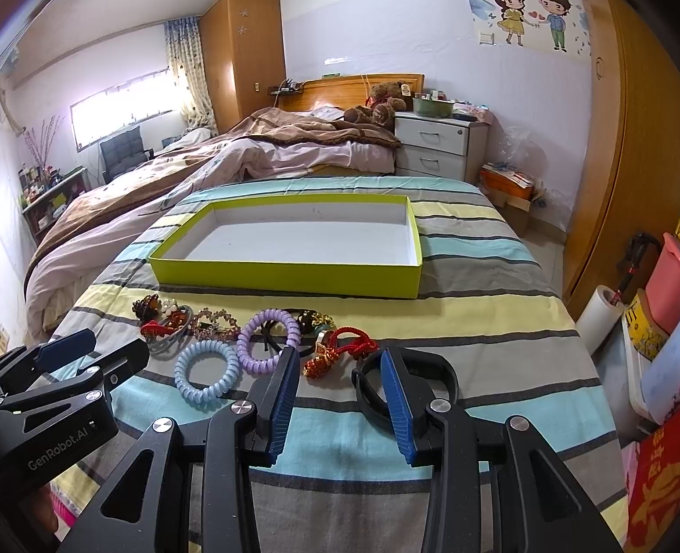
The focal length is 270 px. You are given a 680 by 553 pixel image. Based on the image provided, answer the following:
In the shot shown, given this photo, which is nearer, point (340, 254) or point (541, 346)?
point (541, 346)

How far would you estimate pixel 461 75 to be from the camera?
1175mm

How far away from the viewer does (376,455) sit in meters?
0.122

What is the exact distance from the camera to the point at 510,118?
110.9 centimetres

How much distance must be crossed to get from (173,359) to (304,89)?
2.428 m

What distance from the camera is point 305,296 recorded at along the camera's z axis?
23.0 cm

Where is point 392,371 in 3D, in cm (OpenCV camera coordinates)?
(2.0, 3.6, 9.6)

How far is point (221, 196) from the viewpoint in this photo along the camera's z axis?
46.0 centimetres

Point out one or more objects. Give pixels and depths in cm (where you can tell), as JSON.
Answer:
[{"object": "purple coil tie", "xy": [268, 335]}, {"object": "pink bin", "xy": [670, 291]}, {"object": "black band", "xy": [447, 372]}, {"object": "light blue coil tie", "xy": [206, 375]}, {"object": "empty lime-green box", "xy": [288, 278], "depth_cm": 22.4}, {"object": "red knot charm", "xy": [340, 351], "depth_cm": 16.4}]

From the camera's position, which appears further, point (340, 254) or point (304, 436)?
point (340, 254)

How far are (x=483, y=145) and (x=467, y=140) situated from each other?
29.1cm

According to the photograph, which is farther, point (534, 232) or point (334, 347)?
point (534, 232)

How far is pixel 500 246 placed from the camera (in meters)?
0.274

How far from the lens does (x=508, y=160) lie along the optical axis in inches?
48.07

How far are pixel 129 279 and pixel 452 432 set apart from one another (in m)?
0.364

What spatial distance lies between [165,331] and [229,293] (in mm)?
72

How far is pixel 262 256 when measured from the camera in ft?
0.922

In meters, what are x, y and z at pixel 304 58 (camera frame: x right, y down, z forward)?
(-0.319, -1.986, 1.843)
